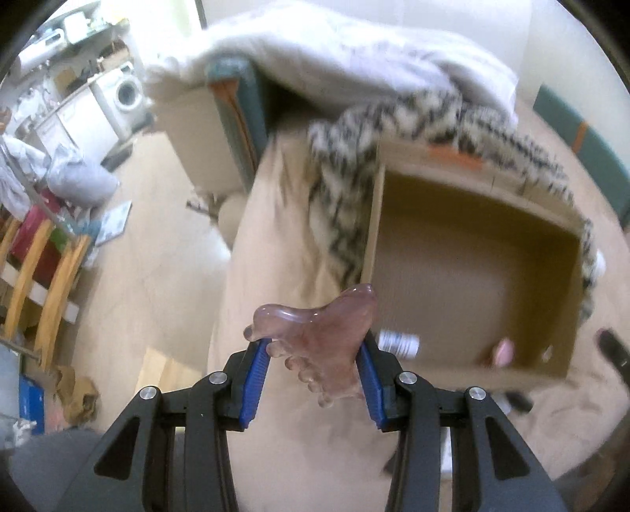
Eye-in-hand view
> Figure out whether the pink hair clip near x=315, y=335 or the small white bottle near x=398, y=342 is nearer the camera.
the pink hair clip
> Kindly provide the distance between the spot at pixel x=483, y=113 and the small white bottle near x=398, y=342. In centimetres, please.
47.9 cm
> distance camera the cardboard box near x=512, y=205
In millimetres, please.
179 mm
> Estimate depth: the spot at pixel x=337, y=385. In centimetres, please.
10.8 cm
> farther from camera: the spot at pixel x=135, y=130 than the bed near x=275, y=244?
yep
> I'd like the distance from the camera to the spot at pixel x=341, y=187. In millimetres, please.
303 mm
